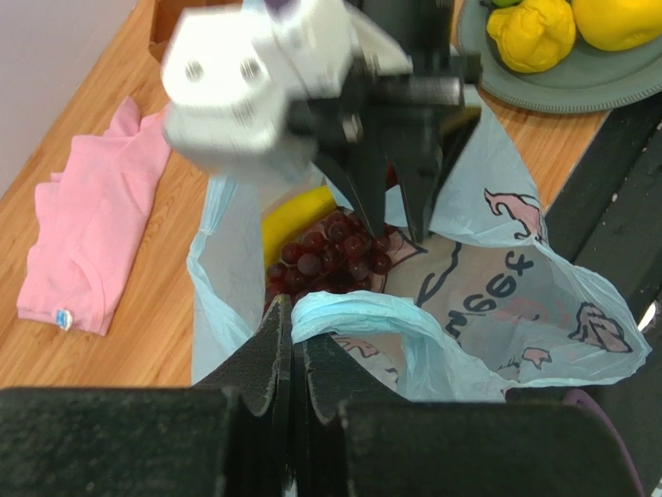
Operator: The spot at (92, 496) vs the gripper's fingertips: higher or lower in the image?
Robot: lower
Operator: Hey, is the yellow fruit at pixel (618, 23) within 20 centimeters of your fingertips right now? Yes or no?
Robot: no
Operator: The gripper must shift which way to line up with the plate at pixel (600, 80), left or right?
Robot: right
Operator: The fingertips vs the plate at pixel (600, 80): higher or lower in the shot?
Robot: lower
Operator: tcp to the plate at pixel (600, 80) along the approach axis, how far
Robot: 28.9 centimeters
